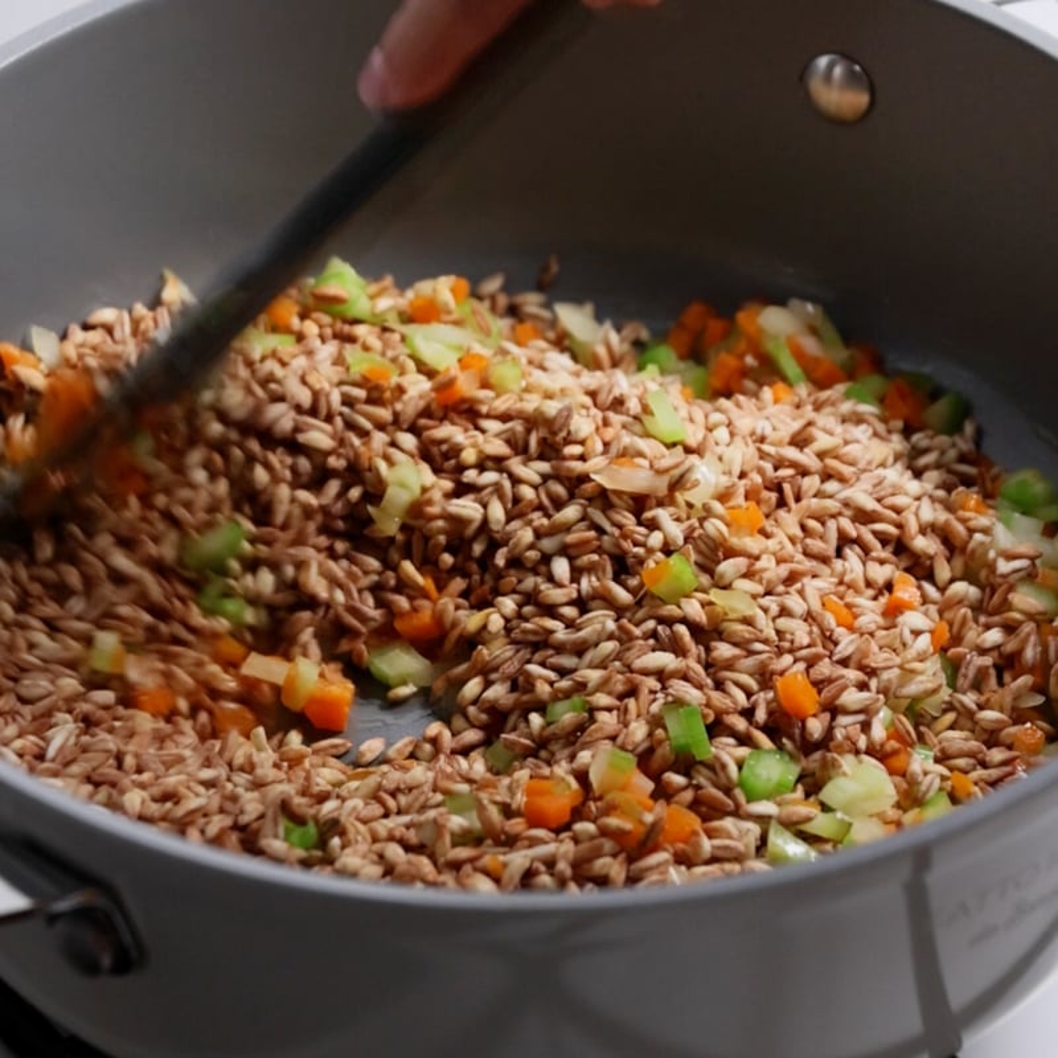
Q: How far does the diced celery seen at (x=860, y=790) lie from the point of view of this shot?
A: roughly 41.6 cm
Q: Camera distance of the metal rivet on pan seen at (x=839, y=87)?
A: roughly 48.7 cm
Q: need distance the white onion piece seen at (x=632, y=480) to the metal rivet on pan seen at (x=839, y=87)
A: roughly 10.2 cm
Q: Determine the distance from the diced celery seen at (x=860, y=790) to the green celery piece seen at (x=767, y=774).
A: roughly 1.7 cm
Q: Check whether the distance from the camera to the green celery piece seen at (x=767, y=774) is below 20 cm. Reply YES or NO.
A: NO
Q: Along the viewing direction, how far away is the white onion piece seen at (x=632, y=480)?
A: roughly 45.1 cm
